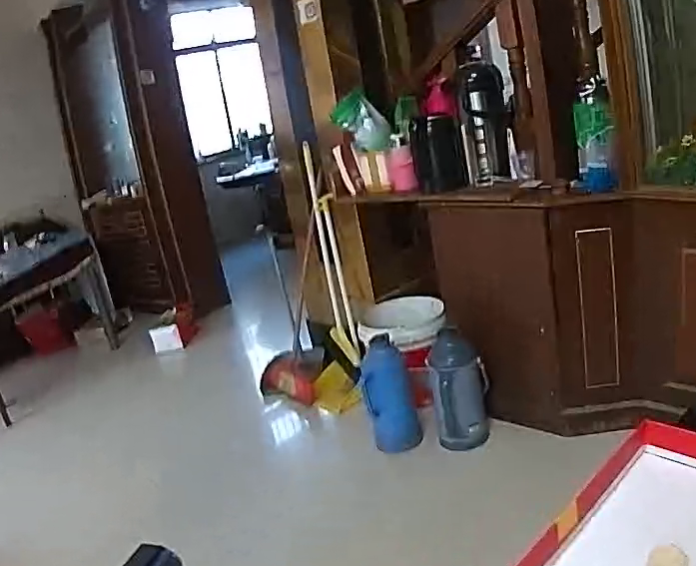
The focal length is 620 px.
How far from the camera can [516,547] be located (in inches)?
52.40

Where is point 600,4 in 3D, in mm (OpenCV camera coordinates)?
(627, -763, 1412)

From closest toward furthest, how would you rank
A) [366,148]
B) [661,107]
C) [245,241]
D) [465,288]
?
[661,107] < [465,288] < [366,148] < [245,241]

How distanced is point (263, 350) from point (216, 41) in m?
3.558

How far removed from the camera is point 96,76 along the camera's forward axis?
410.7cm

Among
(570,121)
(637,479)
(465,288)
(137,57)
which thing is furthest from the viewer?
(137,57)

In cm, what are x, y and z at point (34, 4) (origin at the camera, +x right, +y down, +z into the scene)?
(-256.6, -229.9, 412.5)

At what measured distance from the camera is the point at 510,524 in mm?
1418

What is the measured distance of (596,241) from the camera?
1545 mm

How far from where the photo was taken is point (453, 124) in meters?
1.809

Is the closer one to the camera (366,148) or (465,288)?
(465,288)

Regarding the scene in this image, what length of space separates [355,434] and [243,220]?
310.1cm

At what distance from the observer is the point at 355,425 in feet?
6.802

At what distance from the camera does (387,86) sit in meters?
2.219

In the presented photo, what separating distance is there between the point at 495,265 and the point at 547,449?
564 mm

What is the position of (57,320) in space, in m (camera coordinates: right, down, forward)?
(-1.945, 0.187, 3.775)

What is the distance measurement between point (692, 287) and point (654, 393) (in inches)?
14.53

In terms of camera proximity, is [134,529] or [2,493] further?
[2,493]

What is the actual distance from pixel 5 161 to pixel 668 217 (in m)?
4.565

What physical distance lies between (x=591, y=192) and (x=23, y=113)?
14.398ft

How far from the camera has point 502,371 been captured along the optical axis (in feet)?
6.011

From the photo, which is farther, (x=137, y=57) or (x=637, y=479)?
(x=137, y=57)

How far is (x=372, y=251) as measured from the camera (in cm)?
224.9
